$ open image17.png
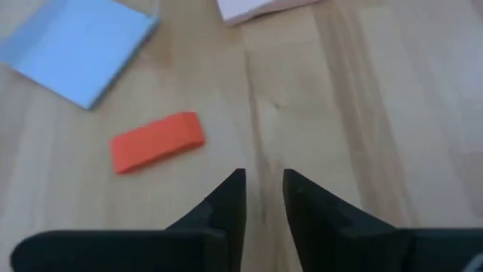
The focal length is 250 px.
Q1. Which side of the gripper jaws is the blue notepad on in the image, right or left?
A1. left

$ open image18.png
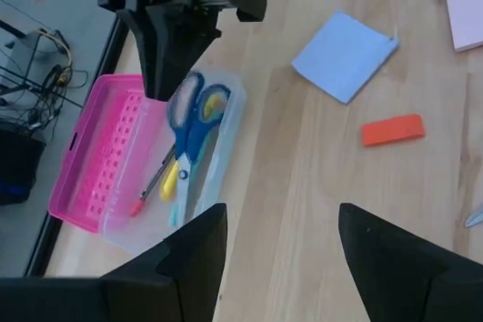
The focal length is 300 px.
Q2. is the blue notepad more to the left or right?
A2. right

